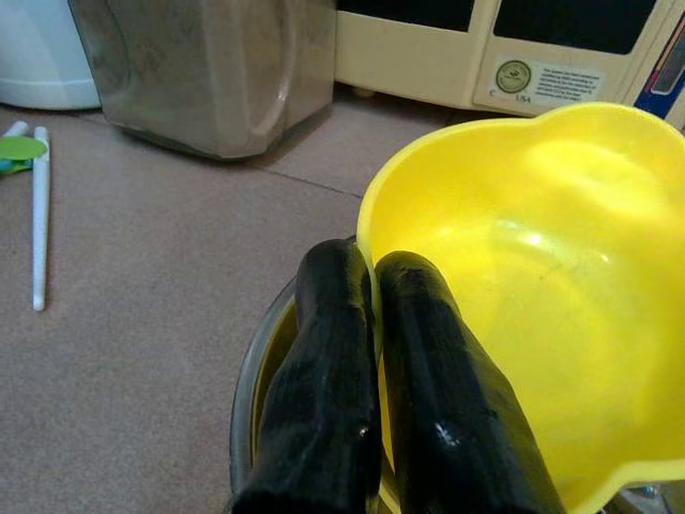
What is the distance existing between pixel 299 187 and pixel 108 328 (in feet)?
0.386

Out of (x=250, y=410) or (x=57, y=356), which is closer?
(x=250, y=410)

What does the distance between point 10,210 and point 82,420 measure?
13.1 centimetres

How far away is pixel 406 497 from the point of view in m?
0.063

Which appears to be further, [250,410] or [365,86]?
[365,86]

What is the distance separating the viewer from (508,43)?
0.236 m

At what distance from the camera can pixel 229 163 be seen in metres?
0.251

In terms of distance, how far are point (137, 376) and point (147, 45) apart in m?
0.153

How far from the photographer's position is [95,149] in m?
0.255

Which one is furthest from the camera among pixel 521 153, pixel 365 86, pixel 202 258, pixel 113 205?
pixel 365 86

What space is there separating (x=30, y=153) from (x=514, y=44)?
273 millimetres

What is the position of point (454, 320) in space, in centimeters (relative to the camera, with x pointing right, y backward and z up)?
(1.8, -7.0, -1.1)

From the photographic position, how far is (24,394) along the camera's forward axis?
141 mm

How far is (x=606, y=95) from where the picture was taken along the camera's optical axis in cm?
23.8

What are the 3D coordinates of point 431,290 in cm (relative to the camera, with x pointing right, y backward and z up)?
(1.6, -7.8, -0.6)

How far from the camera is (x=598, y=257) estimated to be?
14.9 cm

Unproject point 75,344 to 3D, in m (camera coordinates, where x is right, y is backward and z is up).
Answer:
(-0.098, -0.156, -0.032)

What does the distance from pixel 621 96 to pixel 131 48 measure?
25.9 cm

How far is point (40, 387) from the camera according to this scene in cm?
14.4

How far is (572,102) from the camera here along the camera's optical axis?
0.245 m

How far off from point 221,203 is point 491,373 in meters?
0.187

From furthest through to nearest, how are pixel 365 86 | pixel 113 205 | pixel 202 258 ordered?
pixel 365 86
pixel 113 205
pixel 202 258
